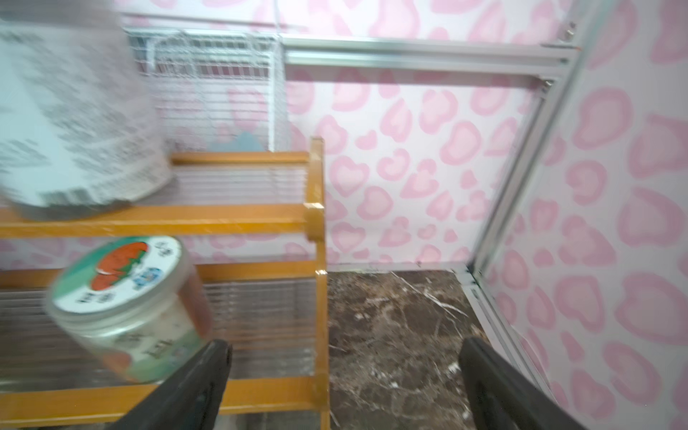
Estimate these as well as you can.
The TCP must translate sideways to align with the tomato-lidded jar near column 126, row 301, by 5.7 inches left.
From the lens, the tomato-lidded jar near column 126, row 301 is about 6.3 inches away.
